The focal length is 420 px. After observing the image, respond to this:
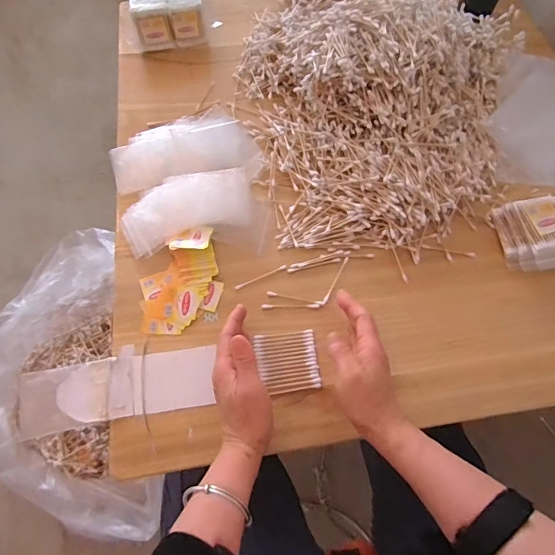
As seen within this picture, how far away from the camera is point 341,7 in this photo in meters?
0.569

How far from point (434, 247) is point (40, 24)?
1691 millimetres

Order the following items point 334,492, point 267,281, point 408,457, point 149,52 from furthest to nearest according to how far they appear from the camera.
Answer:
point 334,492 → point 149,52 → point 267,281 → point 408,457

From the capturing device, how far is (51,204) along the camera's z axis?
3.867 feet

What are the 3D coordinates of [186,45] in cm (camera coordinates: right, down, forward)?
(-15.4, -39.1, 66.5)

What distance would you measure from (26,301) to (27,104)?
781 mm

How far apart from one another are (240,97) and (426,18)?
11.50 inches

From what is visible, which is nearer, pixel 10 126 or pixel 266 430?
pixel 266 430

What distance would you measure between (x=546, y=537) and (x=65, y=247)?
93.1 cm

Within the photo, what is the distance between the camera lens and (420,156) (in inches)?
21.29

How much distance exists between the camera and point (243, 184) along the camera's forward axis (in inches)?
21.28

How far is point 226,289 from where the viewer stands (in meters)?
0.516

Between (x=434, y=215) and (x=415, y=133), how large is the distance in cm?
11.8

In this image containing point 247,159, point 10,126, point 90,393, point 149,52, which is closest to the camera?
point 90,393

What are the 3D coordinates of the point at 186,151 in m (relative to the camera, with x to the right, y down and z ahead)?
(-0.124, -0.173, 0.552)

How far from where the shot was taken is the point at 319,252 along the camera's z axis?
54.0cm

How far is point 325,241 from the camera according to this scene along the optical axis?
538mm

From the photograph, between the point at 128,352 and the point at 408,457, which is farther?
the point at 128,352

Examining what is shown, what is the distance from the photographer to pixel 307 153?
22.83 inches

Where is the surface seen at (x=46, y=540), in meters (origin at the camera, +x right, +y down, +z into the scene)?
(-0.465, 0.524, 0.886)

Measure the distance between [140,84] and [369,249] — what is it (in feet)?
1.475

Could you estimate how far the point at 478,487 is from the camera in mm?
354
